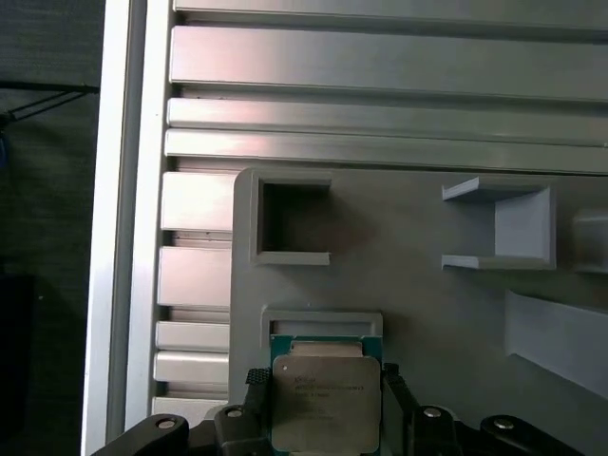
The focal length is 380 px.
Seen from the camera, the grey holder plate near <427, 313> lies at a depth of 19.3 centimeters.
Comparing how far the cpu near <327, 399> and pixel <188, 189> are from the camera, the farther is pixel <188, 189>.
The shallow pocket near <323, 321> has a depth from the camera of 18.0 centimeters.
